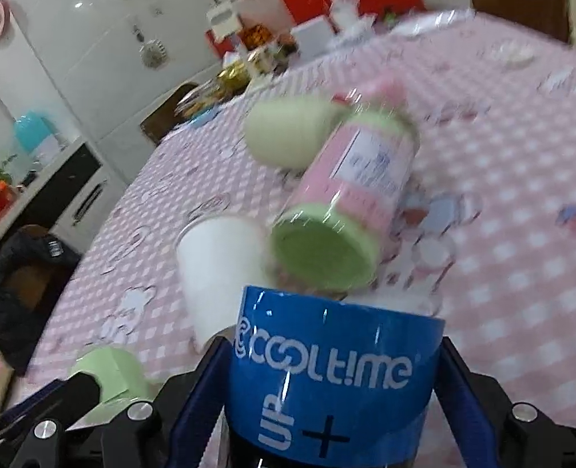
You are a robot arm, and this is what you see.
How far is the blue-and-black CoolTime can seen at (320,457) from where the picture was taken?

7.3 cm

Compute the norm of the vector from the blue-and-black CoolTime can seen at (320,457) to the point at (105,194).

165.6 cm

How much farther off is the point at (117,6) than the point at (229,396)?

96.3 cm

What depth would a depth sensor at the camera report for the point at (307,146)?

30.5 cm

